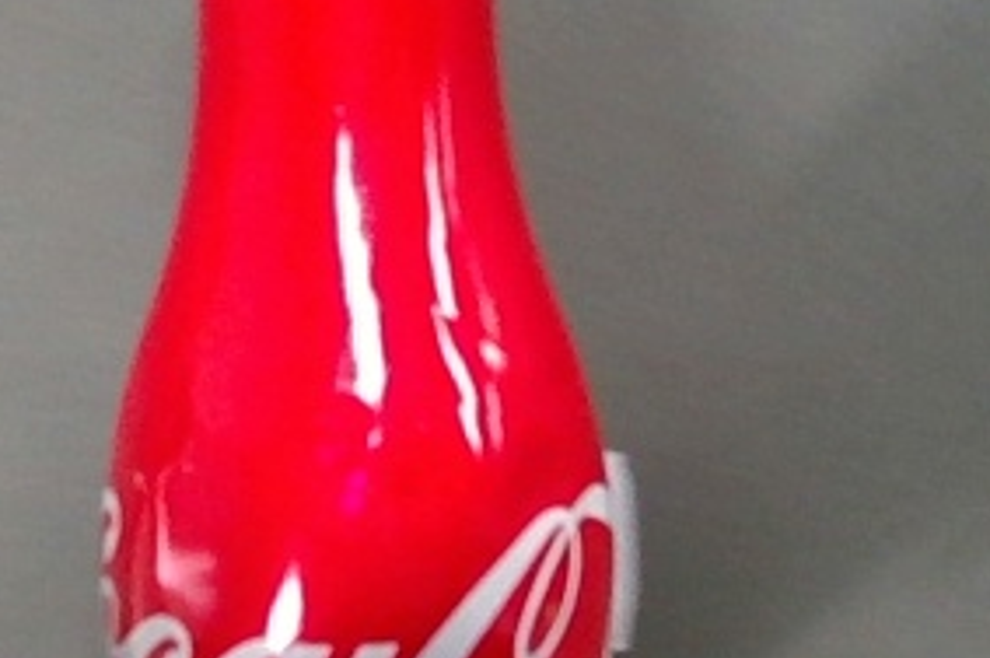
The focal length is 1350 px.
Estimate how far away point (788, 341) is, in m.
0.183
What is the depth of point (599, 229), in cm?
18.0
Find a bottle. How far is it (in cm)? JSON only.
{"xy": [358, 502], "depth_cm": 10.9}
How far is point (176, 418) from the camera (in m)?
0.115
